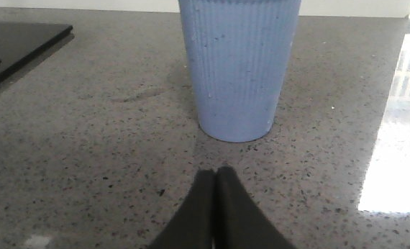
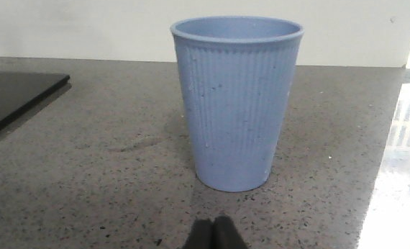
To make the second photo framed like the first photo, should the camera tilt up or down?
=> down
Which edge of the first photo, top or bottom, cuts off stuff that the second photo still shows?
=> top
